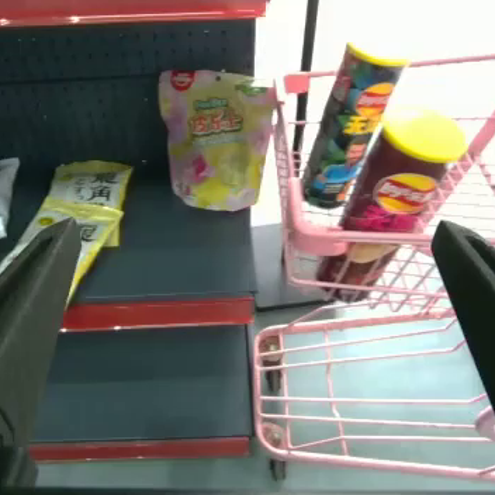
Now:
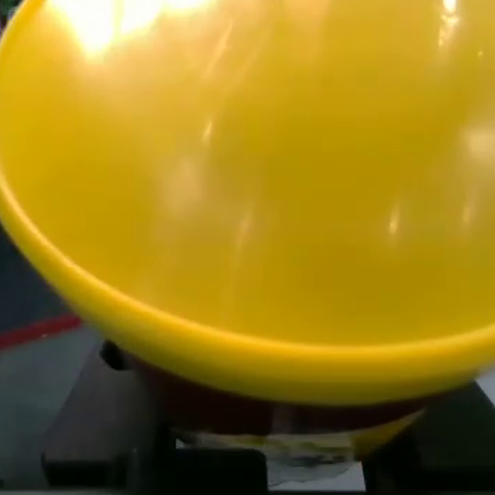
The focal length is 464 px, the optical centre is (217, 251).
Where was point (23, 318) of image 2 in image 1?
[174, 433]
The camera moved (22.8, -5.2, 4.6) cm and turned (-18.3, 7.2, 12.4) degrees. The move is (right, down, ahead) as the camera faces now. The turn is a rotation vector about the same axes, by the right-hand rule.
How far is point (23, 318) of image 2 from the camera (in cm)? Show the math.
In image 1: (174, 433)
Lens distortion: small
Without the rotation = (174, 433) rotated by (18.3, -7.2, -12.4) degrees = (142, 289)
Shift in x = 142 − 23 = 119 px
Pixels from centre = 142 − 217 = -75 px
Depth = (focal length × move right − pixels from centre × move ahead) / shift = (464 × 22.8 − (-75) × 4.6) / 119 = (10579.2 − (-345)) / 119 = 10924.2 / 119 = 91.8 cm
